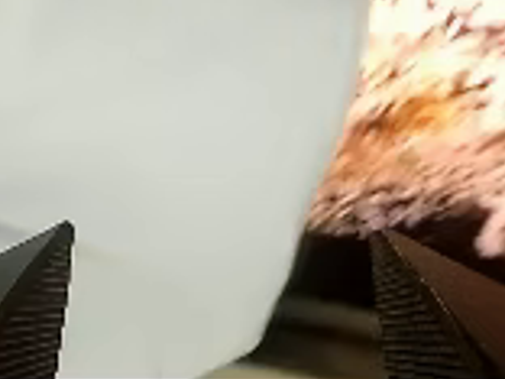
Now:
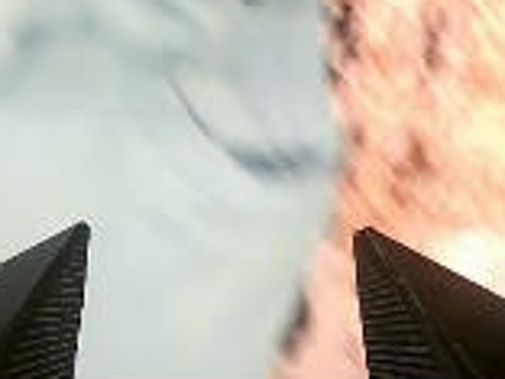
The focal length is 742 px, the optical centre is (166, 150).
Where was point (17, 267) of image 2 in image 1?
on the gripper
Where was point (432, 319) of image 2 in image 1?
on the gripper
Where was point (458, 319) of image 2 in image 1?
on the gripper
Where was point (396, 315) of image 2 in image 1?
on the gripper
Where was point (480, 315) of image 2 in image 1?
on the gripper
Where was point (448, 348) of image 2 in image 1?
on the gripper
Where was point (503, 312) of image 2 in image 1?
on the gripper
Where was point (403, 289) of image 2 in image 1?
on the gripper
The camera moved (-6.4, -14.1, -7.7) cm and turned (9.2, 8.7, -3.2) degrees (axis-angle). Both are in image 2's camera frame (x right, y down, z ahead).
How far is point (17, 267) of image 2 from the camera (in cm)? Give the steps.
Match in image 1: it moves with the camera, so can't triangulate
Depth by eye ≈ 14.9 cm
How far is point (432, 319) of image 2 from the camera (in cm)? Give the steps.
Match in image 1: it moves with the camera, so can't triangulate
Depth by eye ≈ 14.4 cm
